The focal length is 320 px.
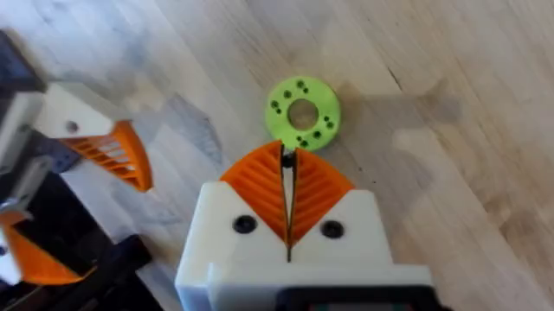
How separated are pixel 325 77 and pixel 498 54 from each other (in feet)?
0.626

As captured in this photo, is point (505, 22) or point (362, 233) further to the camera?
point (505, 22)

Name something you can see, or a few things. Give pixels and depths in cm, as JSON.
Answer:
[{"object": "small dark screw", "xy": [287, 159], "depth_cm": 18.8}]

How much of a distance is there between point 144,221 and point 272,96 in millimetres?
257

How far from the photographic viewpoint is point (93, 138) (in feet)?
0.810

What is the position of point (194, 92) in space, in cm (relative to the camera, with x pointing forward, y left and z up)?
(40.6, 11.0, 7.6)

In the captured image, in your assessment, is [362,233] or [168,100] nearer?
[362,233]

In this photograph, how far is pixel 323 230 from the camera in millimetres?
144

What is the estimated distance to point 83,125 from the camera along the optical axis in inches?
9.32

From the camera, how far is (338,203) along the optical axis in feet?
0.532

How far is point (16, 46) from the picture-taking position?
429mm

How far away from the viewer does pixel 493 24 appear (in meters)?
0.348

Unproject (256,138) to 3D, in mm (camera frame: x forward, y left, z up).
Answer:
(405, 30, 16)

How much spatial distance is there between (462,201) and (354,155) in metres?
0.140

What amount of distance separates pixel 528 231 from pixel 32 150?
526 mm

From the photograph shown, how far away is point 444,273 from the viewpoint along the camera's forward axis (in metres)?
0.398

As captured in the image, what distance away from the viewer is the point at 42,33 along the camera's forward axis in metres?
0.420
